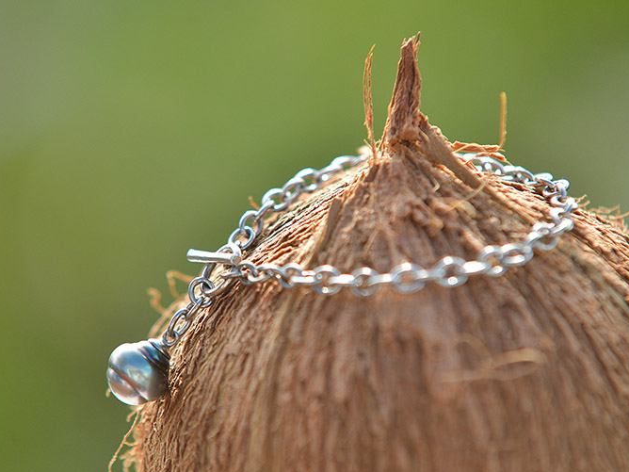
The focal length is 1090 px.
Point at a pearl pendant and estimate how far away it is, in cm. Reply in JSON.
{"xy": [138, 371], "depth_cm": 18.6}
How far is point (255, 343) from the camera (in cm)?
18.1
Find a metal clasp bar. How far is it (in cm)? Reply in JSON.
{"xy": [209, 257], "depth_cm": 18.8}
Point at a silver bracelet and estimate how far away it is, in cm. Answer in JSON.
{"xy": [405, 277], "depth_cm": 17.3}
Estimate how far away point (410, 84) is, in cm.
19.1
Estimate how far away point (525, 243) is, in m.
0.178
